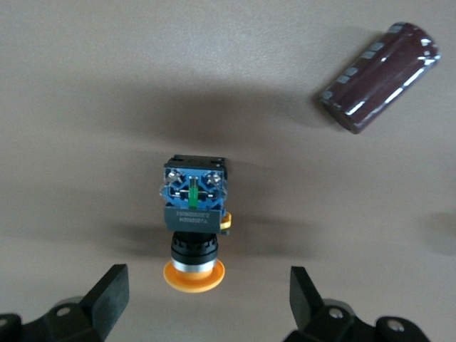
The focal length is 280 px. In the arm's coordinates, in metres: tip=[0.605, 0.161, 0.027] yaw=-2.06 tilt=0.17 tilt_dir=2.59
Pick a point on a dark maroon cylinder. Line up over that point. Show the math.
Dark maroon cylinder: at (404, 53)
Spot straight below the gripper: (212, 268)
Offset right in the image ≈ 0.097 m
Offset up in the image ≈ 0.120 m
Image right, in the arm's axes = (cos(yaw), sin(yaw)) = (cos(-2.06), sin(-2.06)) = (-0.470, -0.883)
Image up, in the arm's axes = (-sin(yaw), cos(yaw)) = (0.883, -0.470)
Move = offset right × image right + offset up × image up = 0.097 × (-0.470, -0.883) + 0.120 × (0.883, -0.470) = (0.060, -0.142) m
New position = tip + move = (0.605, 0.161) + (0.060, -0.142) = (0.665, 0.019) m
Distance to move = √(0.060² + (-0.142)²) = 0.154 m
Lined up to begin with (within 0.02 m)? 0.154 ≥ 0.02, so no
